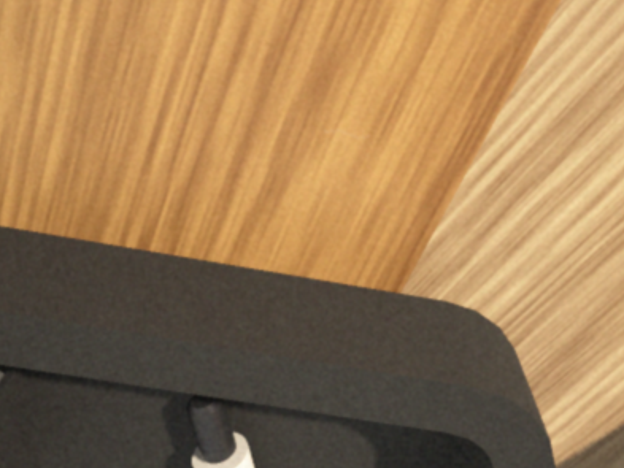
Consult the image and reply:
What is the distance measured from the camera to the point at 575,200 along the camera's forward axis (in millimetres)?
85

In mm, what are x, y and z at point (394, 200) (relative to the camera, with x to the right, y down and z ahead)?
(11, -5, 86)

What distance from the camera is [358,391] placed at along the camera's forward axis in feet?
0.257

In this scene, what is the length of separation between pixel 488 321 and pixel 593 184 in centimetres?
2.5

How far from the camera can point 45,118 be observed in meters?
0.083

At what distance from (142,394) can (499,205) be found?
0.061m

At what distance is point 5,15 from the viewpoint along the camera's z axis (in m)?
0.077

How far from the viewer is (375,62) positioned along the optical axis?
0.077m

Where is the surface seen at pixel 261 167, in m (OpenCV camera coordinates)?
(-0.007, -0.009, 0.085)

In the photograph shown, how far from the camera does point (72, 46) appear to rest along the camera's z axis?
0.078m

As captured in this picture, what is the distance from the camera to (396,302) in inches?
3.57

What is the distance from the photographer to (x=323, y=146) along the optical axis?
83mm
